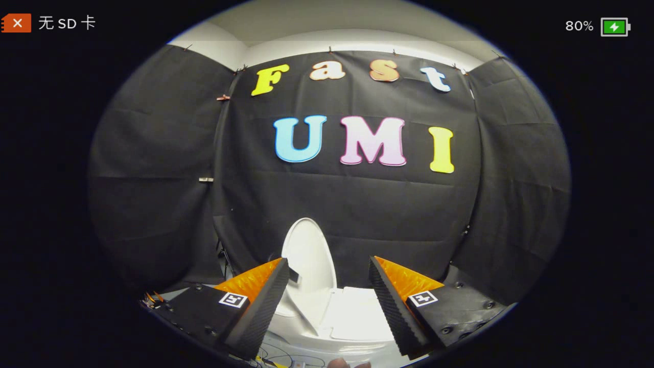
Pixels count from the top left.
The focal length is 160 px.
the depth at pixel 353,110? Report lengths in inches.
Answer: 34.2 inches.
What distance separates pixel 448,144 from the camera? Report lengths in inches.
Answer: 31.0 inches.
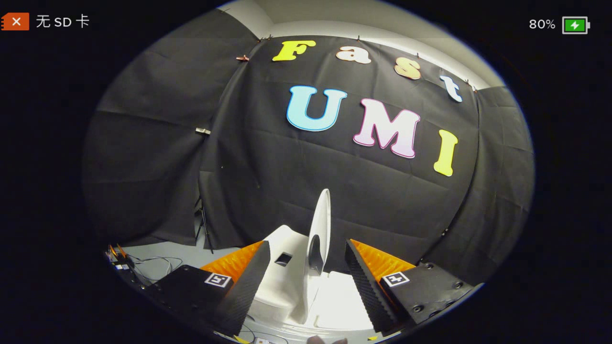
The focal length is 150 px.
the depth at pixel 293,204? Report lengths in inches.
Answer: 35.9 inches.
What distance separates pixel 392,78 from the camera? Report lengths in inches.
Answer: 27.3 inches.
